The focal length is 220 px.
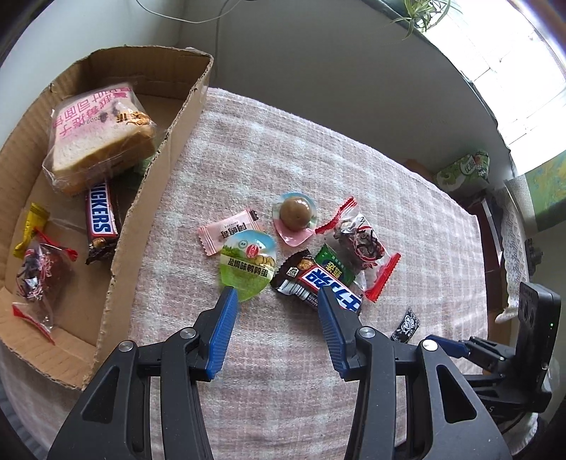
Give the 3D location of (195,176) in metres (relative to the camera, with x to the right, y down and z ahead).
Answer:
(-0.070, -0.050, 0.169)

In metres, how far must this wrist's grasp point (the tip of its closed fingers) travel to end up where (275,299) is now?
0.036

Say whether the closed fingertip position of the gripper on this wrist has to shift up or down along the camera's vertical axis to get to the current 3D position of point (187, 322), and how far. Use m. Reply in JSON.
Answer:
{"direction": "down", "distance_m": 0.027}

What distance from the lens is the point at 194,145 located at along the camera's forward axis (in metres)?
0.176

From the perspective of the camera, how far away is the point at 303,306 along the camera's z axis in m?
0.169

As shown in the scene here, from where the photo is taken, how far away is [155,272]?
13.7cm

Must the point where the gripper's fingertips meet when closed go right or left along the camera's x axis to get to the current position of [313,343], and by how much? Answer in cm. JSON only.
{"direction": "right", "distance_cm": 2.9}

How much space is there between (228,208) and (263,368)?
128mm

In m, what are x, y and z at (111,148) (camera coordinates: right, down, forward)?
(-0.109, -0.056, 0.102)

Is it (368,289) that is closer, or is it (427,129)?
(368,289)

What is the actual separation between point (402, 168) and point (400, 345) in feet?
0.989

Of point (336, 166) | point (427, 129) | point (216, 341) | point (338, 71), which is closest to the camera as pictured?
point (216, 341)

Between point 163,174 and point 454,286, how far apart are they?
0.405 meters

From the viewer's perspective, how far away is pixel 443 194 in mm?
326

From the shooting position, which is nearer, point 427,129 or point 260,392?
point 260,392

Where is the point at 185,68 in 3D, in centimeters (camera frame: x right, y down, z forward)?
(-8.8, -15.6, 14.5)

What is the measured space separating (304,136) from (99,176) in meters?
0.204

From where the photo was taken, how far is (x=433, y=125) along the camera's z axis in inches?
22.33

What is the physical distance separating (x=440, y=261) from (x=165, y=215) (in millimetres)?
351

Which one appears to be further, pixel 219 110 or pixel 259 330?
pixel 219 110

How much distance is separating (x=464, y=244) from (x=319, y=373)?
37.6cm

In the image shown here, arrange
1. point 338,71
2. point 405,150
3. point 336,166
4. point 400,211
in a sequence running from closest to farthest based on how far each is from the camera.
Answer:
point 336,166, point 400,211, point 338,71, point 405,150

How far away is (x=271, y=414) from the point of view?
129 millimetres

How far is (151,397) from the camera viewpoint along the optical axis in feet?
0.342

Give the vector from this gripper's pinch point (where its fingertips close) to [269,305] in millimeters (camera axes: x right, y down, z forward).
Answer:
(-7, 19, 29)

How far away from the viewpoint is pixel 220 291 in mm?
150

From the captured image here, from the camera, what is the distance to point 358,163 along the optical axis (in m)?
0.246
